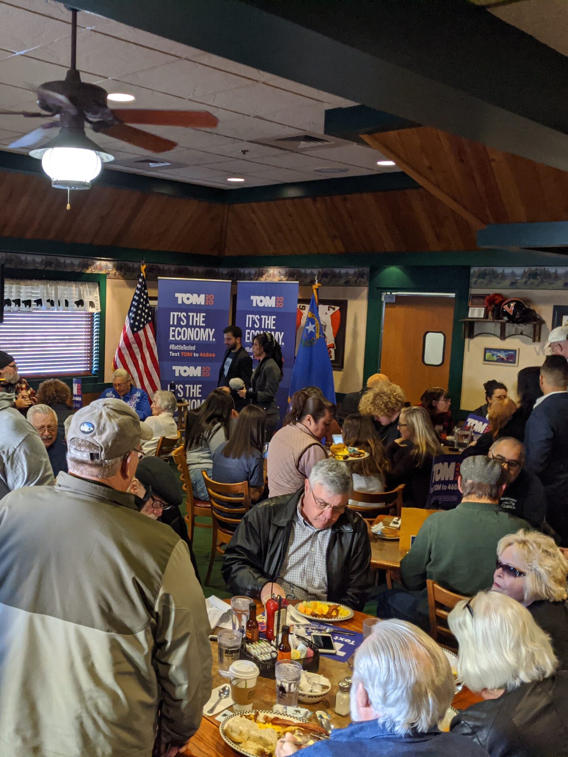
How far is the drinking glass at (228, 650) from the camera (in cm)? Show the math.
Edges: (228, 629), (228, 677)
Physical span ≈ 16.9 cm
Span in pixels = 677 - 629 = 48 px
Focal length ≈ 730 px
Depth = focal length * physical span / span in pixels = 730 * 16.9 / 48 = 257.0 cm
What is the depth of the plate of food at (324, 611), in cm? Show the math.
Edges: (296, 609), (354, 612)
Physical span ≈ 23.9 cm
Span in pixels = sqrt((354 - 296)^2 + (612 - 609)^2) = 58 px
Depth = focal length * physical span / span in pixels = 730 * 23.9 / 58 = 300.8 cm
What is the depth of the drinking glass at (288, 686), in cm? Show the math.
Edges: (288, 659), (288, 706)
Physical span ≈ 14.8 cm
Span in pixels = 706 - 659 = 47 px
Depth = focal length * physical span / span in pixels = 730 * 14.8 / 47 = 229.9 cm
